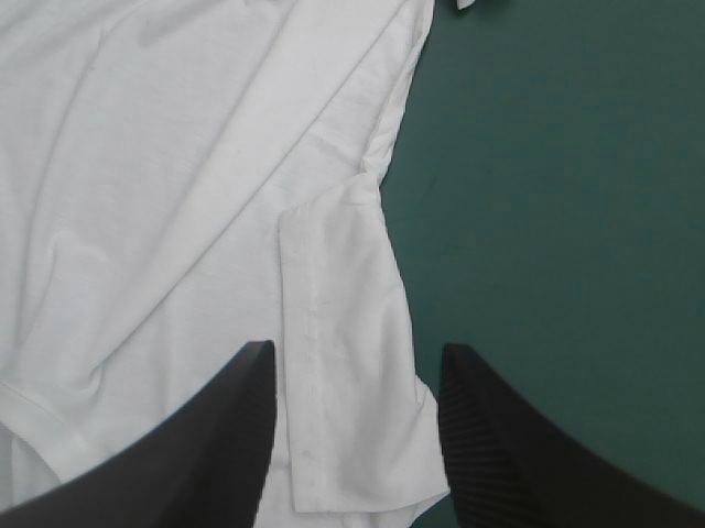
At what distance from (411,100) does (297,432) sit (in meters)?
0.23

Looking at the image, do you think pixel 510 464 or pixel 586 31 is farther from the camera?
pixel 586 31

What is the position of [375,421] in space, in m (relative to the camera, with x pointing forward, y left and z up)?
(0.331, -0.014, -0.111)

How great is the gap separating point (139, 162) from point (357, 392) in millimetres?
212

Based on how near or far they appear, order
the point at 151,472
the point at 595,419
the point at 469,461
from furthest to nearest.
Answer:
the point at 595,419 > the point at 469,461 > the point at 151,472

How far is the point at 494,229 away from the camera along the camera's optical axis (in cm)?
35.5

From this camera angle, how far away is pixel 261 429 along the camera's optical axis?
0.11m

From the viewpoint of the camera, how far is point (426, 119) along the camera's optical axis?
0.37 metres

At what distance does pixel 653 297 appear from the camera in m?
0.34

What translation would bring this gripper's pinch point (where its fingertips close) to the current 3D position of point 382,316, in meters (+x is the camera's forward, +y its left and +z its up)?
(0.226, -0.019, -0.018)

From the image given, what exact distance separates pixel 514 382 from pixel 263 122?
0.24 meters

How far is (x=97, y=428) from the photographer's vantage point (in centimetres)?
34.2

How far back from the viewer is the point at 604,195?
0.36 meters

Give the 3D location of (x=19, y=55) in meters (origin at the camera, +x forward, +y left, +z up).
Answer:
(0.389, 0.235, 0.130)

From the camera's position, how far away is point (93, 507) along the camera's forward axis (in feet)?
0.20

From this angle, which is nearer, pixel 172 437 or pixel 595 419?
pixel 172 437

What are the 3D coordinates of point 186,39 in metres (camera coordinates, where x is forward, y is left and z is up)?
(0.384, 0.115, 0.140)

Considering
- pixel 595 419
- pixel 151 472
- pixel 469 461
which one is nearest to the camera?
pixel 151 472

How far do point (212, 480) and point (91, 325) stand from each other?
320 millimetres

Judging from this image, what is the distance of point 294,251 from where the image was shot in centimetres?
35.5

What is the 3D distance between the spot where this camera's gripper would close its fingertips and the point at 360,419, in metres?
0.22

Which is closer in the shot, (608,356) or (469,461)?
(469,461)

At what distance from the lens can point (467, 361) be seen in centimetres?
10.8

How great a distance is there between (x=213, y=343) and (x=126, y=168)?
0.13 m

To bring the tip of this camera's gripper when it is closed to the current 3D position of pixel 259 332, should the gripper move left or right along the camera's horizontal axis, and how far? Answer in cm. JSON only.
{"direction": "left", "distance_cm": 6.0}

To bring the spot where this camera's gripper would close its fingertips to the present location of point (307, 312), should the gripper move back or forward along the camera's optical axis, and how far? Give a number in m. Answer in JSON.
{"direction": "forward", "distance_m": 0.225}

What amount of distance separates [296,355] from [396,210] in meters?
0.11
